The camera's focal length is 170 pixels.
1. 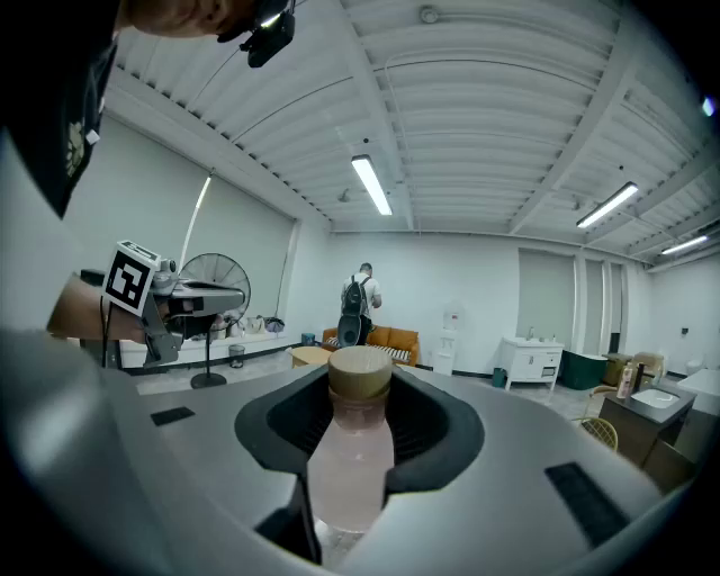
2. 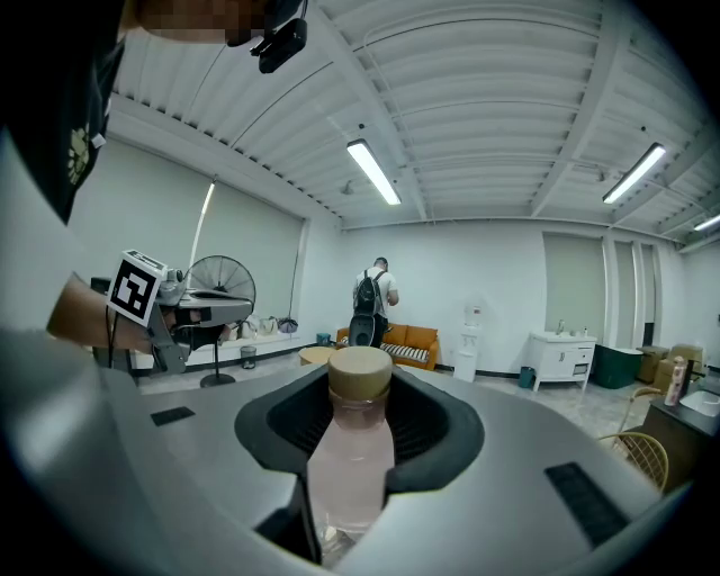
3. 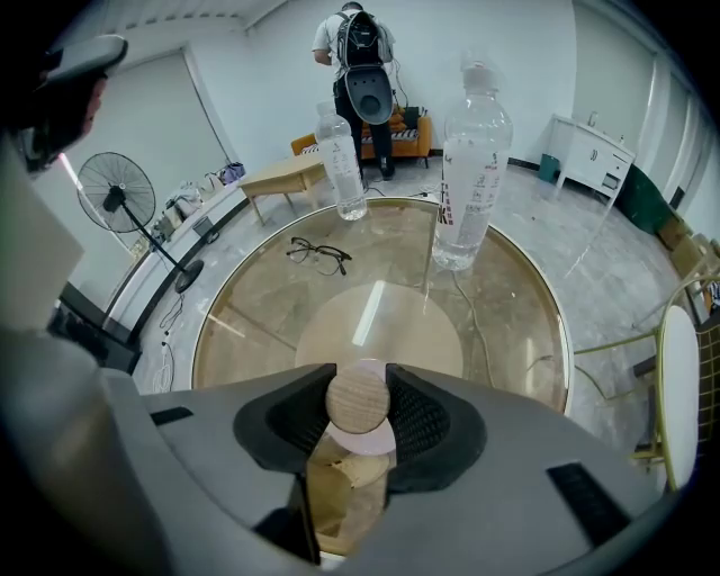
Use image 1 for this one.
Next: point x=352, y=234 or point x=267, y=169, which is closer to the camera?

Point x=267, y=169

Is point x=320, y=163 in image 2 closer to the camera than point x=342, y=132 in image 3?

No

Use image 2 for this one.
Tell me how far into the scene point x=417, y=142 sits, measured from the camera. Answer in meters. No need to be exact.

Approx. 1.5 metres

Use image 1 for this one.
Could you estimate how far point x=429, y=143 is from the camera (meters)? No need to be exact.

Approx. 1.5 metres

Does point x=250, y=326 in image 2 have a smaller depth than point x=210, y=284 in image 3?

No

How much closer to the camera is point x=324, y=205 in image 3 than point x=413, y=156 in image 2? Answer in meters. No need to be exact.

0.3 metres

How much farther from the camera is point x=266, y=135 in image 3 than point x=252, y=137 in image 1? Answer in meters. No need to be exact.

0.5 metres

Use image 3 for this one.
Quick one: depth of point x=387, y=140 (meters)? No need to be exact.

Approx. 1.3 metres

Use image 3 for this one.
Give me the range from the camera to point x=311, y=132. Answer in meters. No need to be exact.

Approx. 2.1 metres

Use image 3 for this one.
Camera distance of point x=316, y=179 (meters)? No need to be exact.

Approx. 0.9 metres

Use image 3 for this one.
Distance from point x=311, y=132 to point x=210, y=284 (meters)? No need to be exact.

Approx. 2.6 metres

